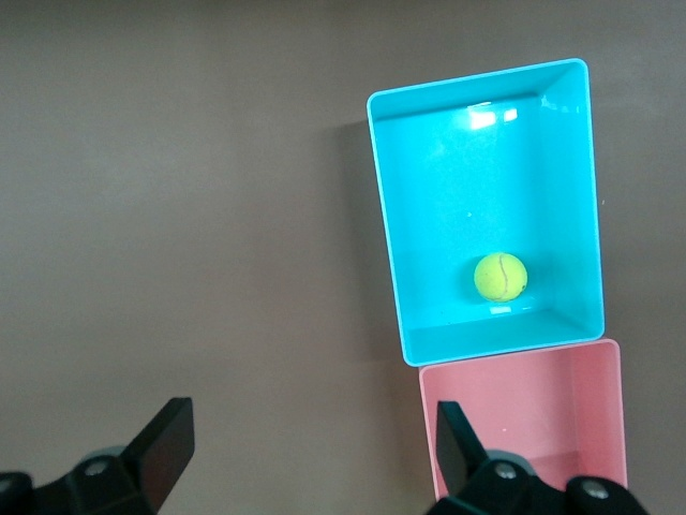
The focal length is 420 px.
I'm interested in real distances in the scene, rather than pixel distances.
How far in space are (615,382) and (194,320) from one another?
55.7 centimetres

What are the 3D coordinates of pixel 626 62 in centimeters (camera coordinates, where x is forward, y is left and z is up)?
(52.9, -36.2, 25.3)

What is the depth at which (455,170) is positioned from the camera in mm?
558

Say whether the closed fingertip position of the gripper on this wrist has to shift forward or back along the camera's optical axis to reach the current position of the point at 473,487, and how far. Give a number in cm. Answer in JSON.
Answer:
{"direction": "back", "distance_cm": 6.4}

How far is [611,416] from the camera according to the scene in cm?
52.1

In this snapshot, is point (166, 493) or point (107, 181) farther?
point (107, 181)

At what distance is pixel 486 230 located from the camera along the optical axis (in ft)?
1.871

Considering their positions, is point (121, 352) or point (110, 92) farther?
point (121, 352)

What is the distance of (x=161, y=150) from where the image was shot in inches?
21.96

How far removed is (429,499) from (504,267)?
1.262 ft

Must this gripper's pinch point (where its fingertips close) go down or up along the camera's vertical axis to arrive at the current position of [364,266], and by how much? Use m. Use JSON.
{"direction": "up", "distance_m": 0.049}

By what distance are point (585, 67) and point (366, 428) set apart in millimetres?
542

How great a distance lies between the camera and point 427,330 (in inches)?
22.98

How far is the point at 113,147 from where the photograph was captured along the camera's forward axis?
0.558 m

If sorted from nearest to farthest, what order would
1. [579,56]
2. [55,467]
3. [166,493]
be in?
[166,493] → [579,56] → [55,467]

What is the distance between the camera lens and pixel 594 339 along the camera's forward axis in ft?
1.600

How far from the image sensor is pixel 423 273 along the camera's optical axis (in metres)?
0.582

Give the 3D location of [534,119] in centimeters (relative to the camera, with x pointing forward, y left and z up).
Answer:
(54.5, -25.0, 18.5)

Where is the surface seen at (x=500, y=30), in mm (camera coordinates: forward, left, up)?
(527, -198, 293)

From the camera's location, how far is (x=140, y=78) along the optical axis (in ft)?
1.783

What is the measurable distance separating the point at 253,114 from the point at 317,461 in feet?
1.682

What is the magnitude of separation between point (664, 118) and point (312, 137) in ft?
1.517

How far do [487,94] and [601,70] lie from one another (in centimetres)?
15.9

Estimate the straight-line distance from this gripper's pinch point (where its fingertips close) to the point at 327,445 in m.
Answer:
0.510

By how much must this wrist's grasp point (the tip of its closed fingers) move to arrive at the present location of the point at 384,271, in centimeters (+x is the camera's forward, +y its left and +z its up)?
(41.6, -6.5, 4.2)

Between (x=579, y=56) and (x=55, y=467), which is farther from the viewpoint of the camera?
(x=55, y=467)

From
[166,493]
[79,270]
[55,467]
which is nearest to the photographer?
[166,493]
